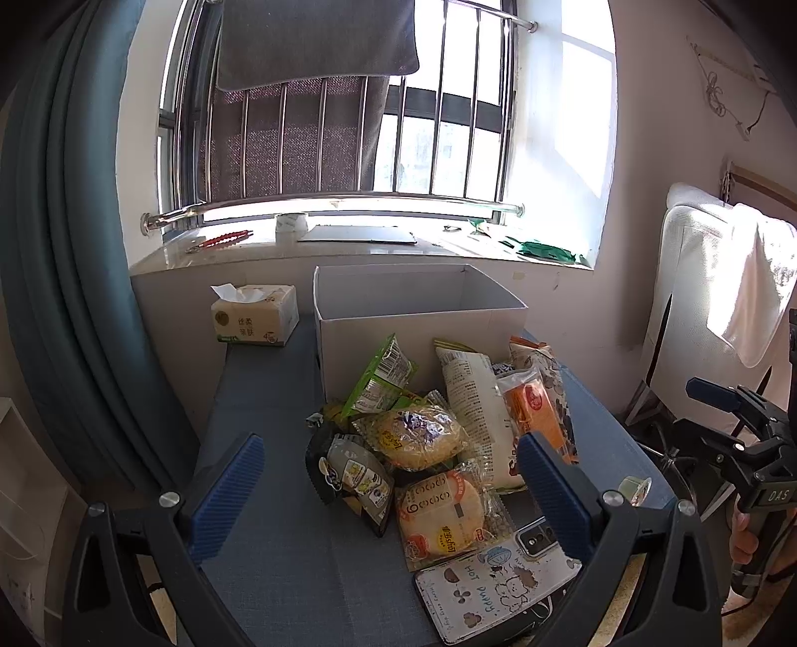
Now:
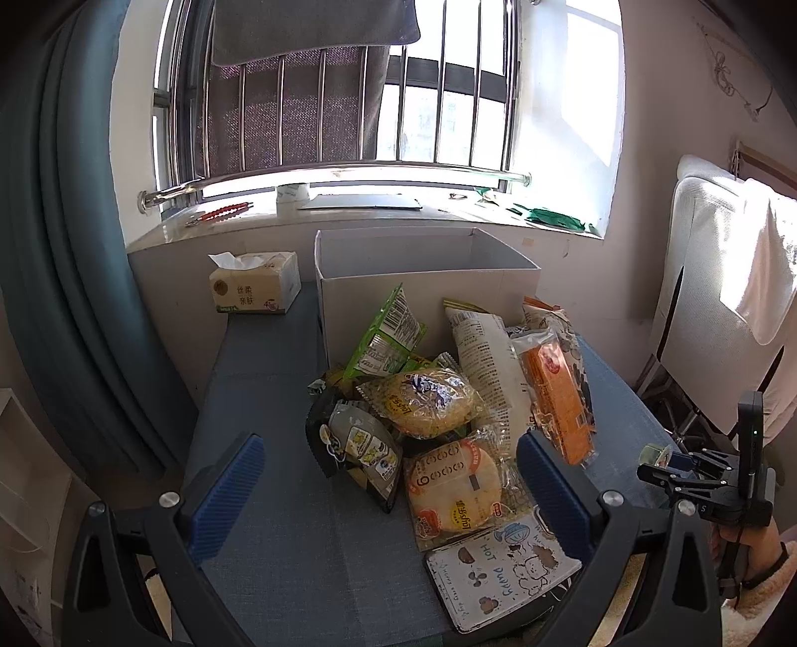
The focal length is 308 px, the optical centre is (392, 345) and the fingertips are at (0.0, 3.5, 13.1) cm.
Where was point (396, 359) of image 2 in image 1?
[389, 398]
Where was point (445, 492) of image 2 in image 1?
[432, 519]
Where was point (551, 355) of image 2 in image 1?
[534, 392]
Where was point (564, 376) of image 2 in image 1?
[546, 411]
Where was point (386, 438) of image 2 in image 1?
[379, 469]
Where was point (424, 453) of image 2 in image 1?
[414, 483]
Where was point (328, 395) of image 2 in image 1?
[326, 430]
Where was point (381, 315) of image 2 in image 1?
[375, 360]
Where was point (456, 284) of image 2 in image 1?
[446, 325]
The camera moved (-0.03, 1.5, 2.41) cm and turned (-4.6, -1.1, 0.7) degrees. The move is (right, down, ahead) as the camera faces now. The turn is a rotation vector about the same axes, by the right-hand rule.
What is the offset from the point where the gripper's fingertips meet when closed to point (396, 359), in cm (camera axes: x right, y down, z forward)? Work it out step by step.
Same point in image 1: (389, 398)
Lens distortion: small
With the camera's turn undone = (389, 398) rotated by (4.6, 1.1, -0.7) degrees = (395, 373)
Disparity in y = 373 - 359 = 14 px
Pixels from centre = 373 - 345 = 28 px
Depth = (focal length · move down - pixels from centre · move ahead) / disparity = (308 · 1.5 - 28 · 2.41) / 14 = (462 - 67.48) / 14 = 394.52 / 14 = 28.2 cm
Right of the camera = (x - centre x) · depth / focal length = (396 - 392) · 28.2 / 308 = 0.4 cm
Down from the camera = (y - centre y) · depth / focal length = (359 - 345) · 28.2 / 308 = 1.3 cm
From the fingertips = (right, down, depth) - fingertips = (0.4, 1.3, 28.2) - (0.0, 3.5, 13.1) = (0.4, -2.2, 15.1) cm
Between the fingers? no
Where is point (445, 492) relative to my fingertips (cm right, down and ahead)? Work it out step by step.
Same point in image 1: (432, 519)
Lens distortion: too large to triangulate
Estimated depth ≈ 21.2 cm
Right of the camera ≈ 4.0 cm
Down from the camera ≈ 11.2 cm
From the fingertips = (right, down, depth) - fingertips = (4.0, 11.2, 21.2) - (0.0, 3.5, 13.1) = (4.0, 7.7, 8.1) cm
Between the fingers? no
